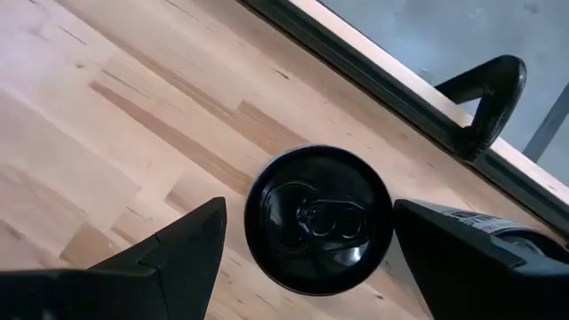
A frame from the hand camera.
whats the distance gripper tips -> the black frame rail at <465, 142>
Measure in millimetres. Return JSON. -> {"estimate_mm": 195}
